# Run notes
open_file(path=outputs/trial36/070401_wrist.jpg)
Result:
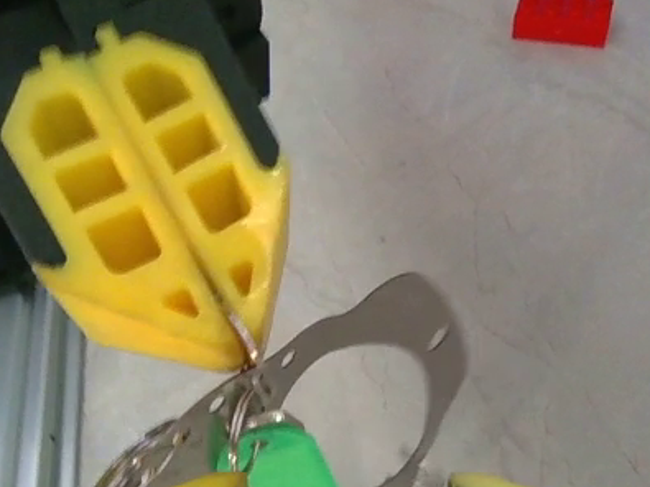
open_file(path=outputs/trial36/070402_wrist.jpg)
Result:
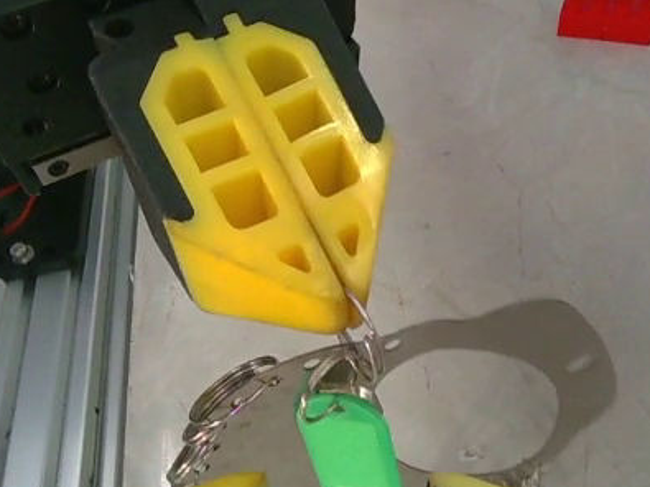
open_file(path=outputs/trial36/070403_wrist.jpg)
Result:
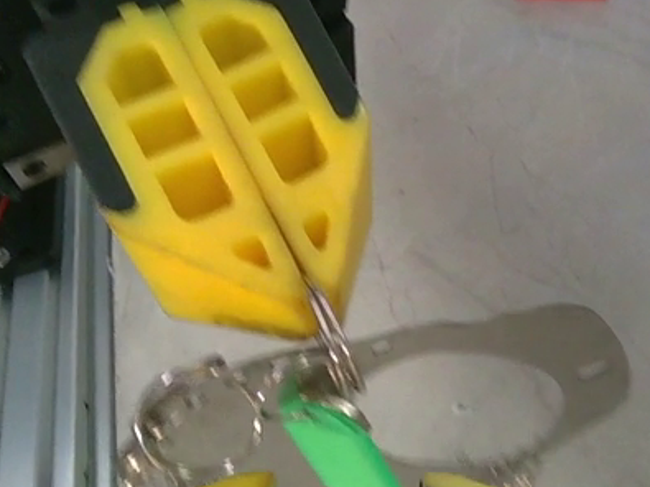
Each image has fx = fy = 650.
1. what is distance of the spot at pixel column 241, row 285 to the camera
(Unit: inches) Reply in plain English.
About 4 inches.
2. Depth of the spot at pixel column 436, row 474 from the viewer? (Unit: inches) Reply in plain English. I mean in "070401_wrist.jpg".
Roughly 11 inches from the viewpoint.
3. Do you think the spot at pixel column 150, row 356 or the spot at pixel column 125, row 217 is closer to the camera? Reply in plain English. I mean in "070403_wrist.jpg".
The spot at pixel column 125, row 217.
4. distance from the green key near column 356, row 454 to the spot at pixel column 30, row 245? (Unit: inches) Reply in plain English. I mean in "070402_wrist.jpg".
Approximately 13 inches.
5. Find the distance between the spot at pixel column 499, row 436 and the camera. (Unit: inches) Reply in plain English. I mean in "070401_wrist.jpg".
Approximately 12 inches.
